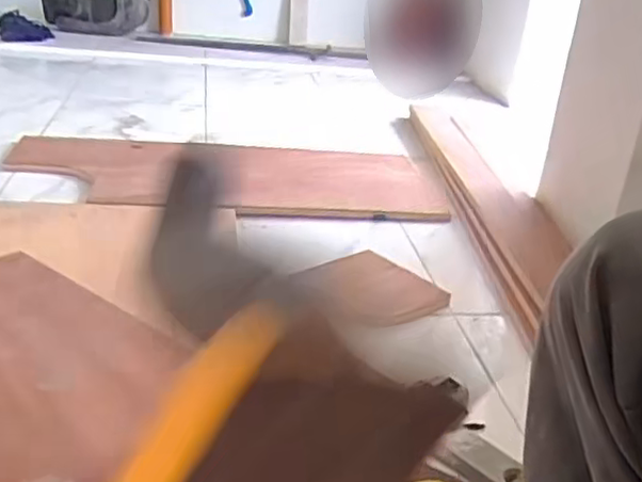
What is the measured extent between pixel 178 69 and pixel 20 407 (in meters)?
1.697

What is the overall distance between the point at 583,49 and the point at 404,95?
108.5 centimetres

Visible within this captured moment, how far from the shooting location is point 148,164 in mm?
1459

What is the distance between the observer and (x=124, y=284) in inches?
41.54

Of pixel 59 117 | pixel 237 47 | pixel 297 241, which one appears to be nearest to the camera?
pixel 297 241

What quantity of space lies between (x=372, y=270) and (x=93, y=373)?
494 millimetres

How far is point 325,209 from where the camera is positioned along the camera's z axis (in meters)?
1.445

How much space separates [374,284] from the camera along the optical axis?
1.157m

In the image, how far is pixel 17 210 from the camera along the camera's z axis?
1259 millimetres

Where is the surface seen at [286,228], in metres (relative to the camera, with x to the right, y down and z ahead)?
(-0.067, -0.024, 1.383)

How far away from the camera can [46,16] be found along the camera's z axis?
2.380m

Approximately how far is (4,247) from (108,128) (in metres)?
0.670

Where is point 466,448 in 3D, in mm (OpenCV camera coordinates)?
(172, 245, 834)

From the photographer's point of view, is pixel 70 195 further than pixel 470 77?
No

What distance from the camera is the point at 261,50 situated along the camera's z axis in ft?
8.016

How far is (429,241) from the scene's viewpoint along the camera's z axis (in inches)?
53.13

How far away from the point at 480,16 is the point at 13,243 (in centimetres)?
190.7

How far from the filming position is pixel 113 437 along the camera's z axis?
80.7cm

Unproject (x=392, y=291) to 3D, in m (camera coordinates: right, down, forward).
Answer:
(0.118, 0.083, 1.151)

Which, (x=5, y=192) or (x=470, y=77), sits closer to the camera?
(x=5, y=192)

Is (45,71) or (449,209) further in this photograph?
(45,71)

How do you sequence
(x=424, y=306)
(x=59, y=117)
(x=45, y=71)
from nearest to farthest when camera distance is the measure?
(x=424, y=306) → (x=59, y=117) → (x=45, y=71)

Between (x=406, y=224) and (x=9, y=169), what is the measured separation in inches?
32.30
